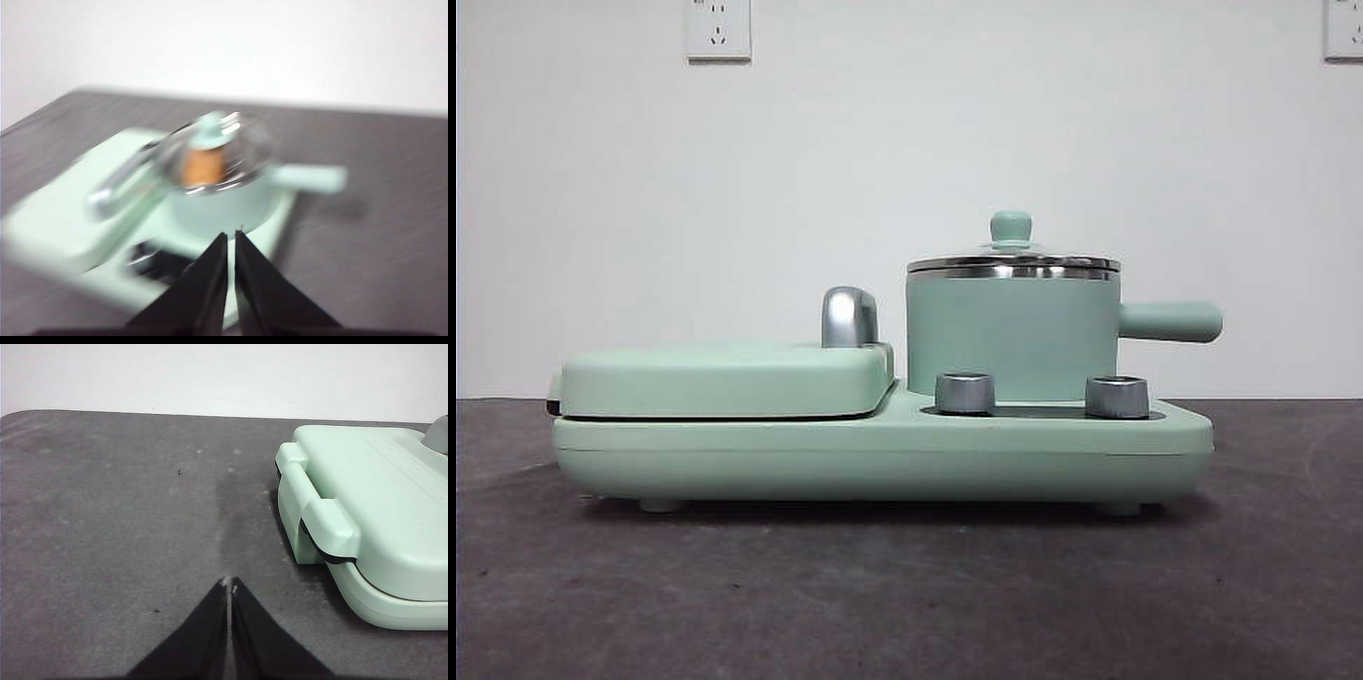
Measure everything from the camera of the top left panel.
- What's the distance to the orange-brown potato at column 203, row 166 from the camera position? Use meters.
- The orange-brown potato at column 203, row 166 sits about 0.392 m away.
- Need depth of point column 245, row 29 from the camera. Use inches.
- About 28.6 in from the camera.
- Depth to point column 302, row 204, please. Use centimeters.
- Looks like 50.6 cm.
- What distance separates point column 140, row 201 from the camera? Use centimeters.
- About 43.8 cm from the camera.
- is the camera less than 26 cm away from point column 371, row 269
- No
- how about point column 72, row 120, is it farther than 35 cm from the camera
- Yes
